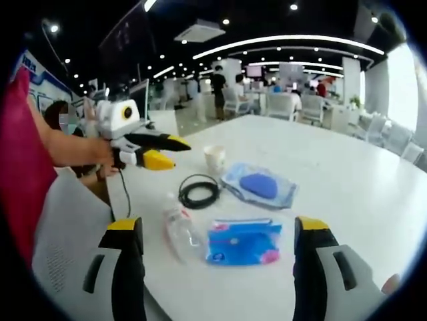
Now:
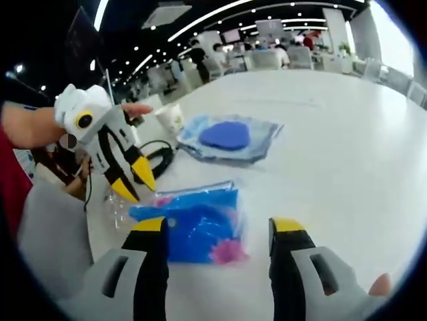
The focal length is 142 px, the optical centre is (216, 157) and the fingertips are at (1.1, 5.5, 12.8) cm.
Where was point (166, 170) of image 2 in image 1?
[215, 202]
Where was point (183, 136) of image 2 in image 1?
[227, 178]
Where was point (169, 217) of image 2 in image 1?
[233, 237]
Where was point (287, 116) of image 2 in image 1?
[301, 177]
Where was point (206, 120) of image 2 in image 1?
[243, 168]
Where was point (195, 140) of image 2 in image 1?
[237, 183]
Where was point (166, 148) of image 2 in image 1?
[212, 184]
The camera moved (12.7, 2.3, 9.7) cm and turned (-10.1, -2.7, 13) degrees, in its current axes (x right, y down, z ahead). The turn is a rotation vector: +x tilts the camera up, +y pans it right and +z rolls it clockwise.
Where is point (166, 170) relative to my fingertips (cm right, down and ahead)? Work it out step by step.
Match in image 1: (215, 202)
Lens distortion: small
With the camera's turn undone = (215, 202) rotated by (10.1, 2.7, -13) degrees = (229, 174)
Shift in x = 229 - 166 = 63 px
Pixels from centre = 229 - 216 = 13 px
Depth = (focal length * move right - pixels from centre * move ahead) / shift = (142 * 12.7 - 13 * 9.7) / 63 = (1803.4 - 126.1) / 63 = 1677.3 / 63 = 26.6 cm
Right of the camera: about -9.8 cm
Down from the camera: about 2.4 cm
From the fingertips = (right, down, depth) - fingertips = (-9.8, 2.4, 26.6) - (1.1, 5.5, 12.8) = (-10.9, -3.1, 13.8) cm
Between the fingers? no
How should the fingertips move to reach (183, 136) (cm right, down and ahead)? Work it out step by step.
Match in image 1: (227, 178)
Lens distortion: small
With the camera's turn undone = (227, 178) rotated by (10.1, 2.7, -13) degrees = (235, 149)
Shift in x = 235 - 183 = 52 px
Pixels from centre = 235 - 216 = 19 px
Depth = (focal length * move right - pixels from centre * move ahead) / shift = (142 * 12.7 - 19 * 9.7) / 52 = (1803.4 - 184.3) / 52 = 1619.1 / 52 = 31.1 cm
Right of the camera = (x - centre x) * depth / focal length = (183 - 216) * 31.1 / 142 = -7.2 cm
Down from the camera = (y - centre y) * depth / focal length = (136 - 157) * 31.1 / 142 = -4.6 cm
From the fingertips = (right, down, depth) - fingertips = (-7.2, -4.6, 31.1) - (1.1, 5.5, 12.8) = (-8.3, -10.1, 18.3) cm
Between the fingers? no
